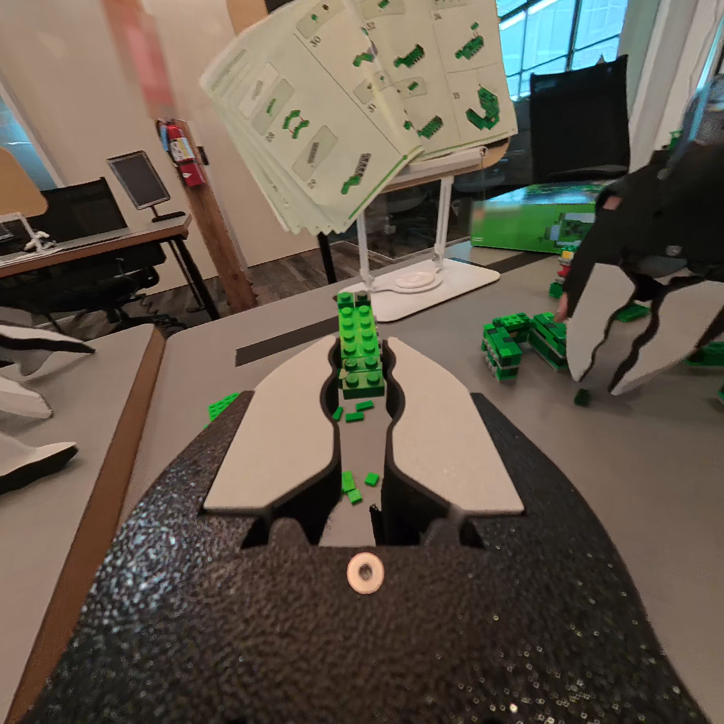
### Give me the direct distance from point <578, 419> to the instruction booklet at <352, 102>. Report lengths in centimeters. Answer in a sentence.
As the crow flies, point <578, 419> to the instruction booklet at <352, 102> is 36.1 centimeters.

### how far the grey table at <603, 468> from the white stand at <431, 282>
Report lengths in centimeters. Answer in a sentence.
The white stand at <431, 282> lies at a distance from the grey table at <603, 468> of about 34.3 centimeters.

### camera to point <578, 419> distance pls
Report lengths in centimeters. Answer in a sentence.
In camera coordinates, point <578, 419> has a depth of 22.9 centimeters.

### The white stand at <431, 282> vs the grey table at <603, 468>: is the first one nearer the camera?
No.

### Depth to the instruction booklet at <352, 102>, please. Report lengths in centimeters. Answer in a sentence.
The instruction booklet at <352, 102> has a depth from the camera of 30.8 centimeters.

